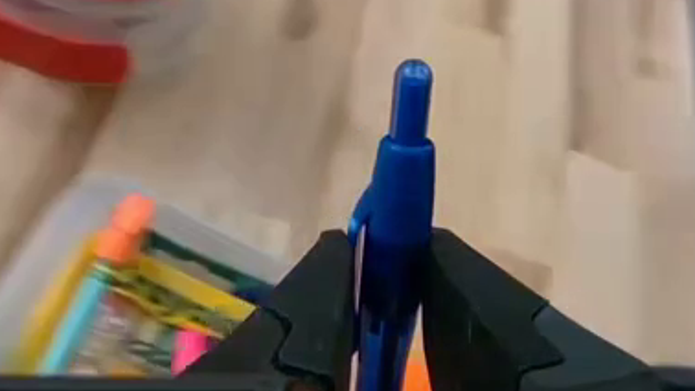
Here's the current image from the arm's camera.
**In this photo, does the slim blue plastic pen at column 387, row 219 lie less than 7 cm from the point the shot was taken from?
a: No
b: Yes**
a

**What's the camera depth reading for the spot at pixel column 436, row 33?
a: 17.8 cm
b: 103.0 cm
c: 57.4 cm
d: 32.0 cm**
d

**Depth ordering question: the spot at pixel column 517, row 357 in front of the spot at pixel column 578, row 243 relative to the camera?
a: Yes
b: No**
a

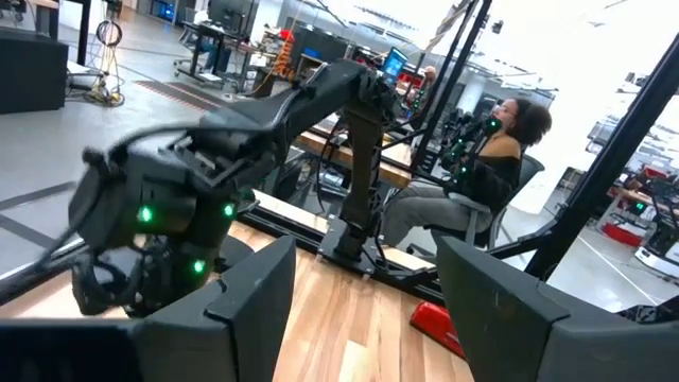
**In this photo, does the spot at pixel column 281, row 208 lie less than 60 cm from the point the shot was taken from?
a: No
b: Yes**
a

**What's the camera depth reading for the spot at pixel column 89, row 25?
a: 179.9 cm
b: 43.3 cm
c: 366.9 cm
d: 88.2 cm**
c

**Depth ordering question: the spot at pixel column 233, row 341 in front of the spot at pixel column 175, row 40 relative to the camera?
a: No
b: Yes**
b

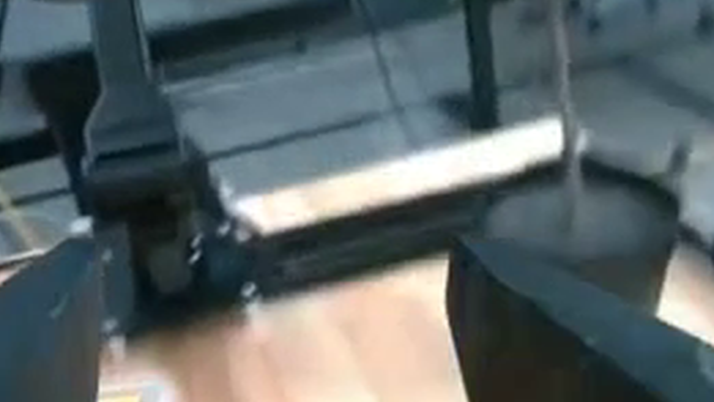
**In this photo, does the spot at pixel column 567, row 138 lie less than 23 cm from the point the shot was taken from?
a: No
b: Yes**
a

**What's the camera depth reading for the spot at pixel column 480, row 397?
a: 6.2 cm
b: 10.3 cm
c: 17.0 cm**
b

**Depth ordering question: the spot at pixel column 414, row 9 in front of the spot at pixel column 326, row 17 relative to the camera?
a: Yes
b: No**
b

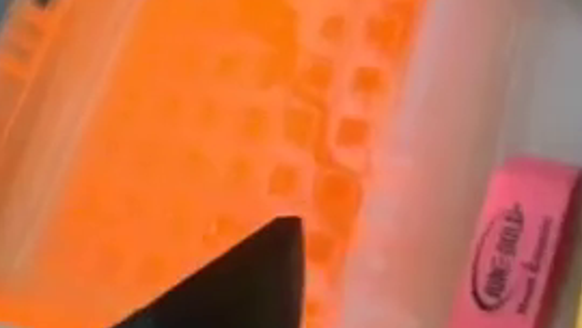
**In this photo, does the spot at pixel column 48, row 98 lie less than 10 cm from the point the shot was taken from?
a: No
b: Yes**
a

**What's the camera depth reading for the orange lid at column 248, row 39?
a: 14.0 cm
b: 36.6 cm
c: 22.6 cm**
c

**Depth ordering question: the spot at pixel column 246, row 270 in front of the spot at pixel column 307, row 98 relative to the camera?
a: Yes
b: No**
a

